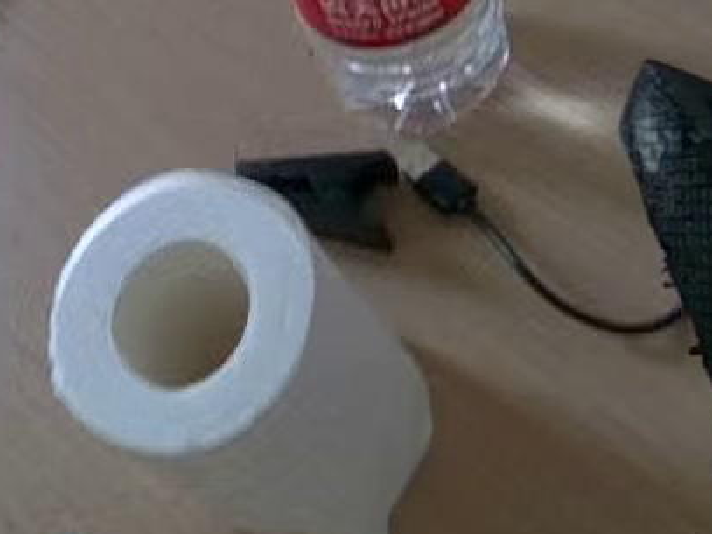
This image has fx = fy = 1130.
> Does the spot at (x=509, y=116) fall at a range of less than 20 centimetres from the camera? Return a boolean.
False
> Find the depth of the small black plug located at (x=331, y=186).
39.8 centimetres, roughly.
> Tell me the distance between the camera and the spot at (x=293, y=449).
That's 30.6 centimetres.
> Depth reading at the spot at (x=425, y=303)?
Around 38.7 centimetres.
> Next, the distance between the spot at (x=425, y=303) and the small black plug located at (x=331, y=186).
Close to 5.2 centimetres.
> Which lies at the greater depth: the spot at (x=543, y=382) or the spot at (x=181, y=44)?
I think the spot at (x=181, y=44).
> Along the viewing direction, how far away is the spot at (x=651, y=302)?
The camera is 37.4 centimetres from the spot at (x=651, y=302).
